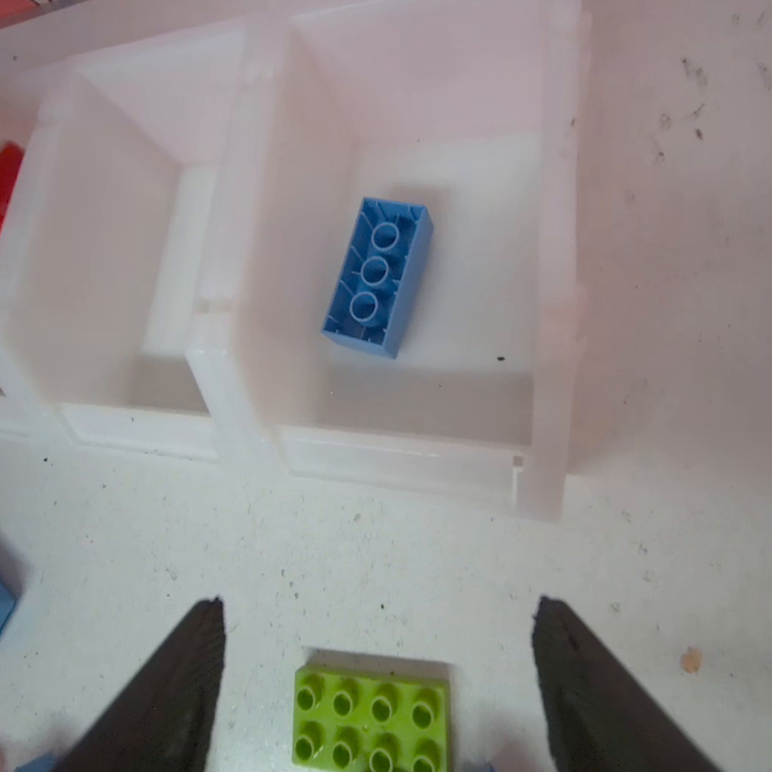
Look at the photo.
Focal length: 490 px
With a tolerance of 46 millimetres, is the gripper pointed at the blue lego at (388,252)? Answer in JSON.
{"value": true}

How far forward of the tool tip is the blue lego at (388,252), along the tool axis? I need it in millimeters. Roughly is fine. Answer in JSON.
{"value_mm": 155}

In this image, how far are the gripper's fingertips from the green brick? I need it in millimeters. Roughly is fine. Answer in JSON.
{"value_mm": 134}

